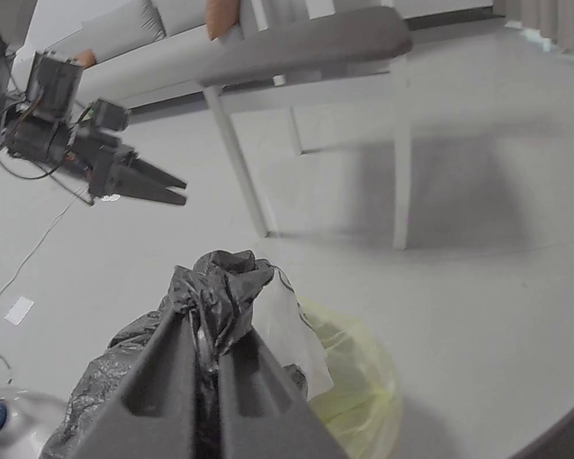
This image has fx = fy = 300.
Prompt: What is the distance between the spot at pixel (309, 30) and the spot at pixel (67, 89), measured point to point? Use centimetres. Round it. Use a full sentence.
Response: The estimated distance from the spot at pixel (67, 89) to the spot at pixel (309, 30) is 50 centimetres.

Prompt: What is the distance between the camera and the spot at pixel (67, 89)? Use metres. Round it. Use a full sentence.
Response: Seen from the camera, the spot at pixel (67, 89) lies at a depth of 0.21 metres.

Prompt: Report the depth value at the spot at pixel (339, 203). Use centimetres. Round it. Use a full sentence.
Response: In camera coordinates, the spot at pixel (339, 203) has a depth of 81 centimetres.

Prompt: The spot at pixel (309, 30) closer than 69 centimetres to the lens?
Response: Yes.

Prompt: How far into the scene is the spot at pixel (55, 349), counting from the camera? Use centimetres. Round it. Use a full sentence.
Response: From where the picture was taken, the spot at pixel (55, 349) is about 61 centimetres away.

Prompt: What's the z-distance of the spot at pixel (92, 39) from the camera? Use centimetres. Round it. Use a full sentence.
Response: Seen from the camera, the spot at pixel (92, 39) lies at a depth of 162 centimetres.

